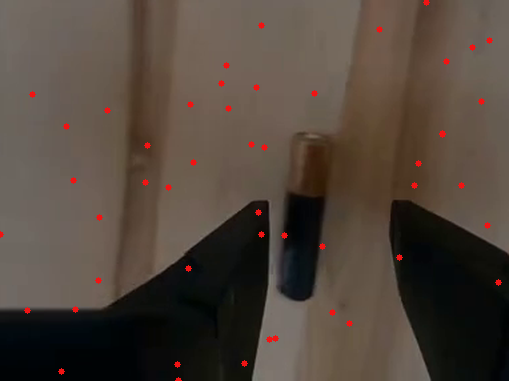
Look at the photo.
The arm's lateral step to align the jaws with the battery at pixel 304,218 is 0.6 centimeters left.
